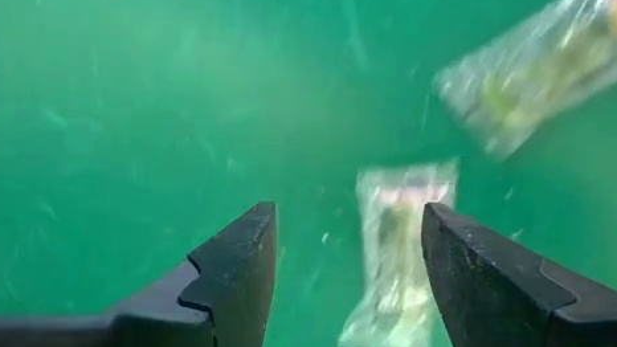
The z-distance from the camera to the surface at (x=397, y=24) is 17.1 centimetres.
The surface at (x=393, y=276) appears at a camera distance of 17.4 centimetres.
The distance between the lens and the surface at (x=329, y=111) is 18.1 centimetres.
As far as I can tell, the surface at (x=31, y=69) is 23.4 centimetres from the camera.
Looking through the camera, the surface at (x=456, y=243) is about 8.5 centimetres away.
In the comparison between the surface at (x=493, y=159) and the surface at (x=245, y=5), the closer to the camera is the surface at (x=493, y=159).
